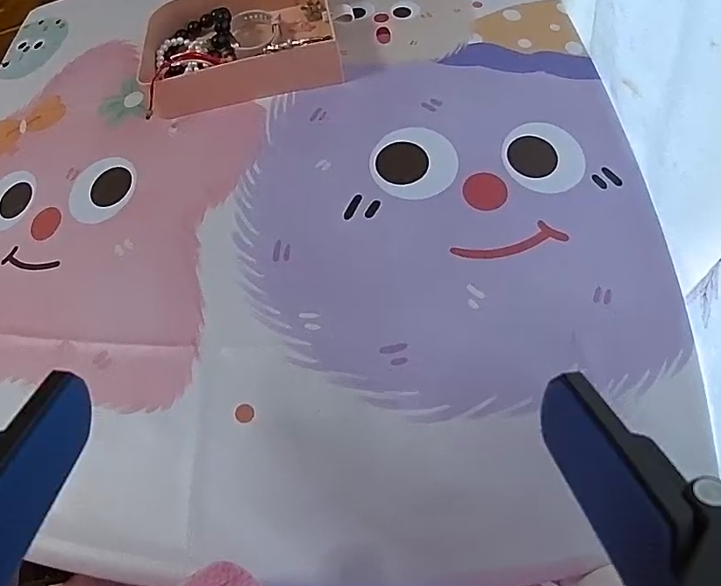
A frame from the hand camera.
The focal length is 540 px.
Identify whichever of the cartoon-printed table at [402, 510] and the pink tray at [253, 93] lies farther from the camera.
pink tray

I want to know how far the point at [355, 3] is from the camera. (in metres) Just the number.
0.479

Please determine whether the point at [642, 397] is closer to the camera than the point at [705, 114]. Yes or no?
no

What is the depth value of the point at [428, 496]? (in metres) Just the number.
0.302

